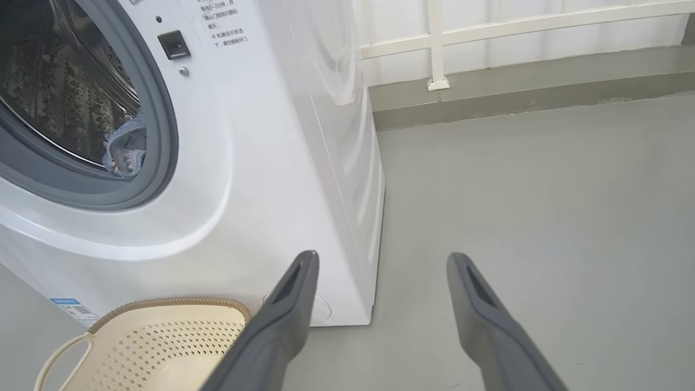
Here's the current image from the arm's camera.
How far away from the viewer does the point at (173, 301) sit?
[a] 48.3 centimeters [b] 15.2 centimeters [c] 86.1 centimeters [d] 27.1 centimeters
[a] 48.3 centimeters

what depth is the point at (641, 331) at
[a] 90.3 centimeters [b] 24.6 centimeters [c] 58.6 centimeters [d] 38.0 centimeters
[d] 38.0 centimeters

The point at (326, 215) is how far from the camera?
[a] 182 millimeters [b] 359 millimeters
[b] 359 millimeters

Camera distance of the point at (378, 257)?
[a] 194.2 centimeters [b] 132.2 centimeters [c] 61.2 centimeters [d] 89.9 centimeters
[c] 61.2 centimeters

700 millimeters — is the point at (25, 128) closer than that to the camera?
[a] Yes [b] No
[a] Yes

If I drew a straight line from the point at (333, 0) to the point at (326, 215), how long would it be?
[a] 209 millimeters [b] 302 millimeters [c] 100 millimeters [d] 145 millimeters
[b] 302 millimeters

